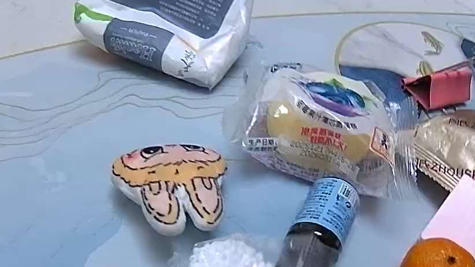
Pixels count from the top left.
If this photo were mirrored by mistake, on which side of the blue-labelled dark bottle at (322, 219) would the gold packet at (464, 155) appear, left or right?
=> Left.
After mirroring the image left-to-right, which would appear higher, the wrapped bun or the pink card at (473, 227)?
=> The wrapped bun.
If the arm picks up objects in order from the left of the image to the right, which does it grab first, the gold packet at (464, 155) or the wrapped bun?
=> The wrapped bun.
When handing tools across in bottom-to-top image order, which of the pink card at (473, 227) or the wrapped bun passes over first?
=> The pink card.
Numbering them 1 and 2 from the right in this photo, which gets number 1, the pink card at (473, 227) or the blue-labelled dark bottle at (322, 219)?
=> The pink card.
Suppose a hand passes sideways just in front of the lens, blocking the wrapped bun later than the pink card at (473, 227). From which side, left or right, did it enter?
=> Right.
